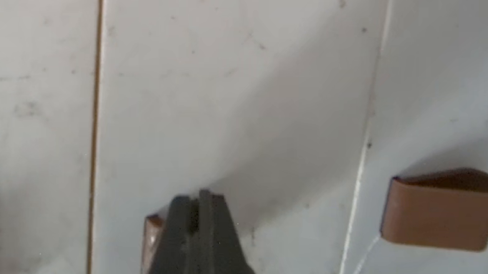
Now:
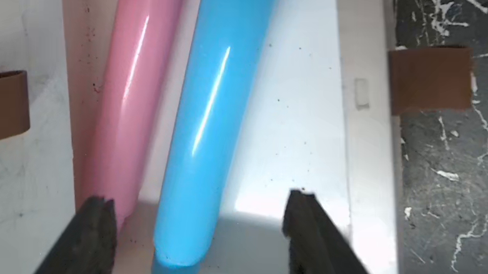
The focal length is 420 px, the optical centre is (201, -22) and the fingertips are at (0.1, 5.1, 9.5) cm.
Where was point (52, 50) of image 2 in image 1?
[55, 218]
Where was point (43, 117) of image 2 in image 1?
out of view
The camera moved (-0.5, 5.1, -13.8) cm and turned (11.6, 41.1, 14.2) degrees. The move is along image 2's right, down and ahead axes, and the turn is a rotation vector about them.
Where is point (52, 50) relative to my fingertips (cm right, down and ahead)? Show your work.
In image 1: (55, 218)
Lens distortion: small
Corrected for the turn = (55, 218) rotated by (-11.6, -41.1, -14.2) degrees = (-463, 789)
Parallax in y = 789 - 50 = 739 px
Pixels from centre = 789 - (-22) = 811 px
Depth = (focal length * move down - pixels from centre * move ahead) / parallax = (420 * 5.1 - 811 * (-13.8)) / 739 = (2142 - (-11191.8)) / 739 = 13333.8 / 739 = 18.0 cm
Right of the camera ~ -6.4 cm
Down from the camera ~ 2.9 cm
From the fingertips = (right, down, depth) - fingertips = (-6.4, 2.9, 18.0) - (0.1, 5.1, 9.5) = (-6.5, -2.2, 8.5) cm
Would the fingertips close on that exact spot? no
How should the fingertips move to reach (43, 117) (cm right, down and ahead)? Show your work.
In image 1: out of view, so can't triangulate
Estimated depth ~ 17.5 cm
Right of the camera ~ -6.6 cm
Down from the camera ~ 5.4 cm
From the fingertips = (right, down, depth) - fingertips = (-6.6, 5.4, 17.5) - (0.1, 5.1, 9.5) = (-6.7, 0.3, 8.0) cm
Would the fingertips close on that exact spot? no
